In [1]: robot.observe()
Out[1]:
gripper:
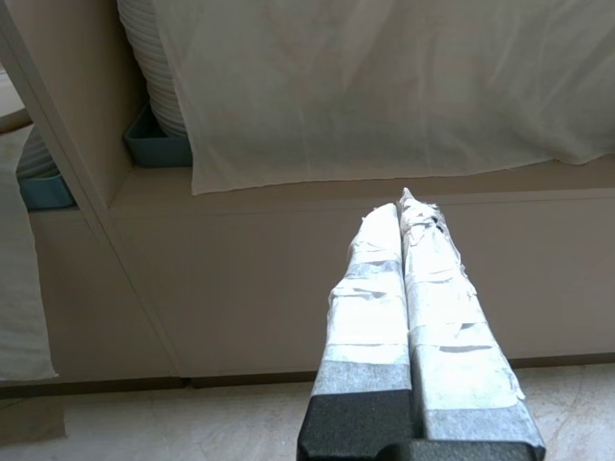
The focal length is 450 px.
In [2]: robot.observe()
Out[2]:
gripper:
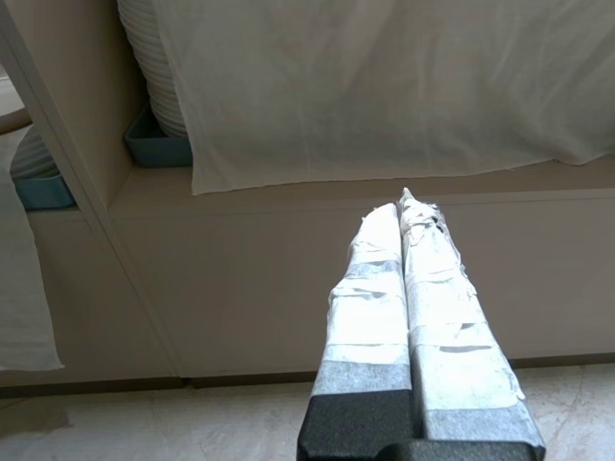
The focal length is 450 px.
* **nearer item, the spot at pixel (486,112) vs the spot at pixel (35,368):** The spot at pixel (486,112).
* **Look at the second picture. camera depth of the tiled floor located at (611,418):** 65.8 centimeters.
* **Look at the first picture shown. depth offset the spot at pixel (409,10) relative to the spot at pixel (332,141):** -8.3 centimeters.
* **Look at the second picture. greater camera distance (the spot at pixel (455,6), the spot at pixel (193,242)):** The spot at pixel (193,242).
